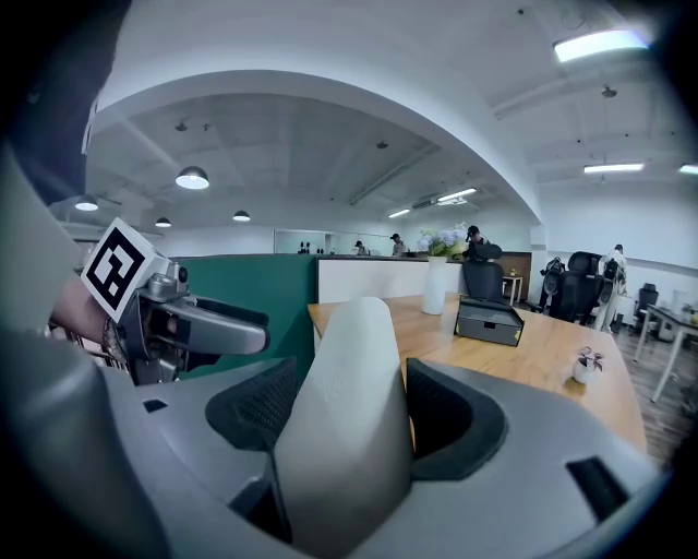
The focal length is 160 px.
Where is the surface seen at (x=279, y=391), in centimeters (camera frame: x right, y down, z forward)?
(-3.4, 5.4, 6.7)

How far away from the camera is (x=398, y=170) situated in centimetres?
384.1

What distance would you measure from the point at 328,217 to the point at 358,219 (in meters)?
1.19

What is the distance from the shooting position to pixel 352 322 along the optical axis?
11.4cm

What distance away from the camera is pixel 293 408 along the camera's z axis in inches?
2.90

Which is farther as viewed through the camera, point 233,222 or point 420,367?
point 233,222

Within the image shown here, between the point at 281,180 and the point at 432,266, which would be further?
the point at 281,180

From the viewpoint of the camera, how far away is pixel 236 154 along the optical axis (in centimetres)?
298.1

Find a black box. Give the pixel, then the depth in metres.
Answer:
(488, 320), 0.399 metres

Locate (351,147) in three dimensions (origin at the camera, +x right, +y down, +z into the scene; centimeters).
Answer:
(4.6, -293.6, 314.7)

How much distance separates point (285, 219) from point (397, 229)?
443.3cm

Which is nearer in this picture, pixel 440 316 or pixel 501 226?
pixel 440 316

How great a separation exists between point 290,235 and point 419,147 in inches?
192.72

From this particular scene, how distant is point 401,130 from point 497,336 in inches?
144.38

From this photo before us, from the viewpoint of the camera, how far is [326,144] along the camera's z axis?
9.990 feet

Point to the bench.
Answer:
(546,355)

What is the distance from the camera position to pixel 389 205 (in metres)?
6.23

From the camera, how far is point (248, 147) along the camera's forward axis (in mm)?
2848

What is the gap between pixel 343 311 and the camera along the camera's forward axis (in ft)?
0.42

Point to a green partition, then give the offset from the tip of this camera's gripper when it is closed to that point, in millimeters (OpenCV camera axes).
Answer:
(244, 289), offset (-447, -5, 540)

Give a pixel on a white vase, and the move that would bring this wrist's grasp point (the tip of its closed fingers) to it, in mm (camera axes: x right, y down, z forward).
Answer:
(436, 287), offset (359, -17, 517)
